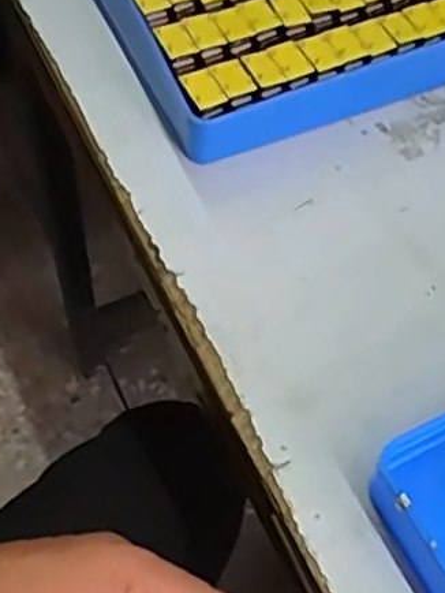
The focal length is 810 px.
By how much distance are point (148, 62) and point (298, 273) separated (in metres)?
0.151

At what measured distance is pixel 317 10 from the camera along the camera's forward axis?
1.598 ft

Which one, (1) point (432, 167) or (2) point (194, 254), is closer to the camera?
(2) point (194, 254)

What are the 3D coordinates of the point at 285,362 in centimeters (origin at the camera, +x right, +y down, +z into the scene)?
(3.3, 3.5, 42.4)

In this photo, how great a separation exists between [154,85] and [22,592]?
0.299 meters

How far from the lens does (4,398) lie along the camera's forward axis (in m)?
1.194

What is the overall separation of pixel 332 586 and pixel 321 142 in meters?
0.259

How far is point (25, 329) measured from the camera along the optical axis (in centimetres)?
122.3

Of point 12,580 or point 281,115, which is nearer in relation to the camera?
point 12,580

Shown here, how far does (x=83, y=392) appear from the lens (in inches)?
47.83

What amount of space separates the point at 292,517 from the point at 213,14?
28.9 cm

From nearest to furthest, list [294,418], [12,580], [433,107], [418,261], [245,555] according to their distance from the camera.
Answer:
[12,580], [294,418], [418,261], [433,107], [245,555]

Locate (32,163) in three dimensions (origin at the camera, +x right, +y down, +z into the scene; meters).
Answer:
(-0.290, -0.203, 1.250)

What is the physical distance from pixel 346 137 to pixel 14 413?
2.710 feet

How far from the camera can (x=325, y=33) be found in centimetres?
48.0

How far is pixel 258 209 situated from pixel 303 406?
0.121 meters

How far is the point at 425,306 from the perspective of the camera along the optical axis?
1.465ft

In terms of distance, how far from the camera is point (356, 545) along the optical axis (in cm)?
37.6

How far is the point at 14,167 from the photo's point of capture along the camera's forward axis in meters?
1.291

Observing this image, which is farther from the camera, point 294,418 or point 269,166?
point 269,166

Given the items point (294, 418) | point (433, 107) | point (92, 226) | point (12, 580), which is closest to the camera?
point (12, 580)

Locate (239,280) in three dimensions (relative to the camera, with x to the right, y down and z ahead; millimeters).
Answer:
(9, -9, 443)

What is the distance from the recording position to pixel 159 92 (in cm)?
46.1
